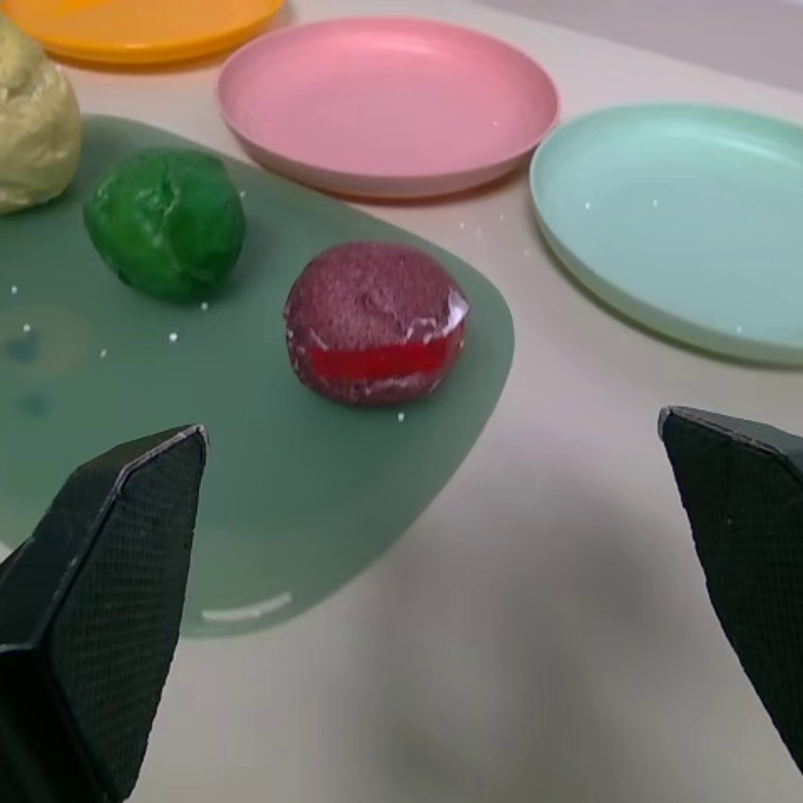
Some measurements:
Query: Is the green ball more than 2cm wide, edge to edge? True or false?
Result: True
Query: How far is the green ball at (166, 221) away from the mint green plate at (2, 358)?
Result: 8.3cm
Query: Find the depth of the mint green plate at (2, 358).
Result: 24.8cm
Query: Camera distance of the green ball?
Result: 23.3cm
